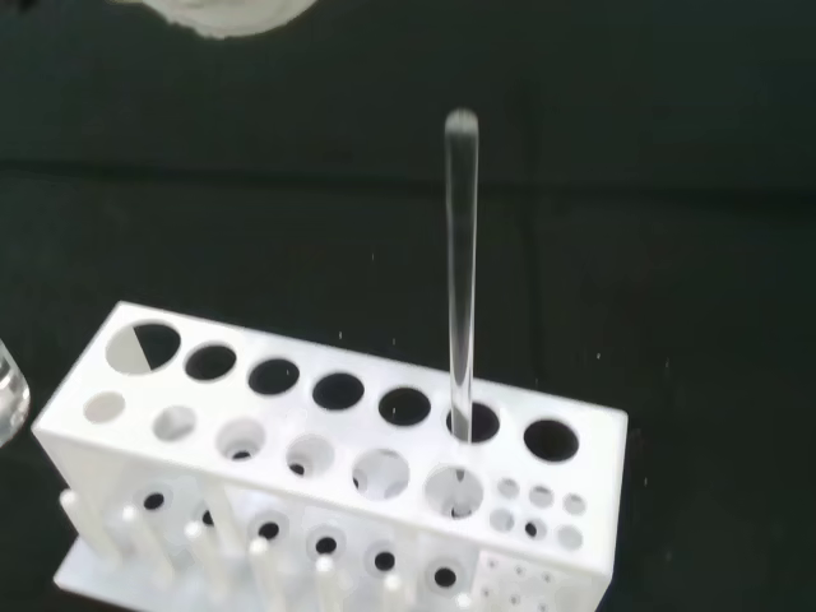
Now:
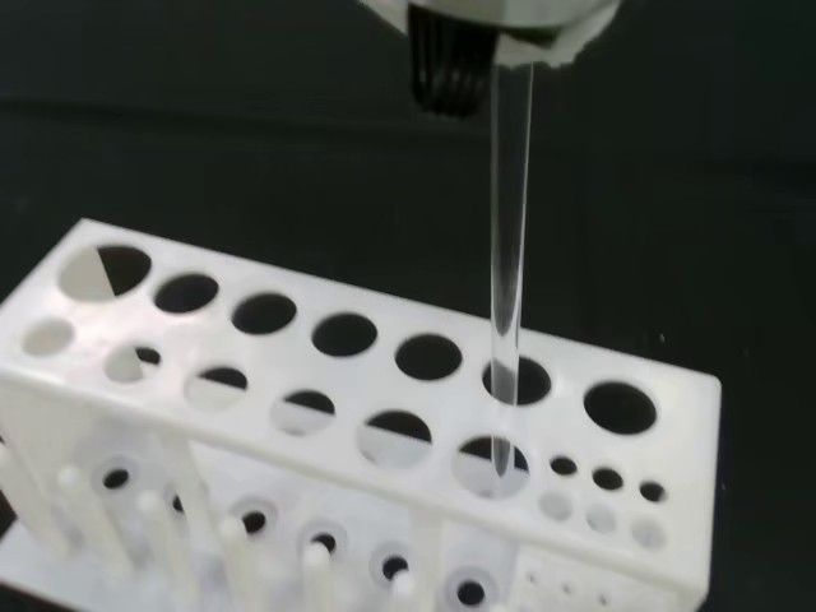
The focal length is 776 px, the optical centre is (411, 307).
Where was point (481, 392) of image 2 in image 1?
[444, 432]
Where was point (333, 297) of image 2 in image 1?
[328, 360]
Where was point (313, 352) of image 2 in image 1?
[314, 408]
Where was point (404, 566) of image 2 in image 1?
[392, 563]
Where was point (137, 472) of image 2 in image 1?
[171, 495]
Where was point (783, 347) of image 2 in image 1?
[697, 357]
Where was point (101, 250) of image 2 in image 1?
[136, 328]
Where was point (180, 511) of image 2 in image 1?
[211, 526]
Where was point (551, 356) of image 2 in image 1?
[498, 400]
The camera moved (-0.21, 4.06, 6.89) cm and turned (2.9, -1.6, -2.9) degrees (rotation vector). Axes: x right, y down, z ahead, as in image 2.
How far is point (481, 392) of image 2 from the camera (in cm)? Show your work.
In image 1: (444, 432)
Lens distortion: small
Corrected for the turn = (444, 432) rotated by (-2.9, 1.6, 2.9) degrees = (459, 475)
Disparity in y = 475 - 392 = 83 px
Pixels from centre = 475 - 307 = 168 px
Depth = (focal length * move down - pixels from centre * move ahead) / disparity = (776 * 4.06 - 168 * 6.89) / 83 = (3150.56 - 1157.52) / 83 = 1993.04 / 83 = 24.0 cm
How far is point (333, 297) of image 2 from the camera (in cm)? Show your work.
In image 1: (328, 360)
Lens distortion: small
Corrected for the turn = (328, 360) rotated by (-2.9, 1.6, 2.9) degrees = (346, 396)
Disparity in y = 396 - 297 = 99 px
Pixels from centre = 396 - 307 = 89 px
Depth = (focal length * move down - pixels from centre * move ahead) / disparity = (776 * 4.06 - 89 * 6.89) / 99 = (3150.56 - 613.21) / 99 = 2537.35 / 99 = 25.6 cm
